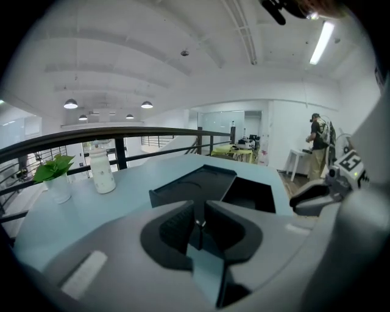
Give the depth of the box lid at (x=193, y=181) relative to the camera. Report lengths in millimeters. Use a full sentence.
The z-distance from the camera to the box lid at (x=193, y=181) is 264 mm.
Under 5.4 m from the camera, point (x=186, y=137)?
Yes
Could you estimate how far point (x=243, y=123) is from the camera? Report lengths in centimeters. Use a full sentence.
The depth of point (x=243, y=123) is 436.8 cm.
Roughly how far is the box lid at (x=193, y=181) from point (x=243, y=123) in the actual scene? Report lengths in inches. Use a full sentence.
The distance separating the box lid at (x=193, y=181) and point (x=243, y=123) is roughly 199.3 in.
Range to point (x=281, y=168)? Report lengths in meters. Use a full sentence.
Point (x=281, y=168) appears at a camera distance of 2.244 m.
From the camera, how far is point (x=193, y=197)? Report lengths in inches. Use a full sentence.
The camera is separated from point (x=193, y=197) by 7.8 in.
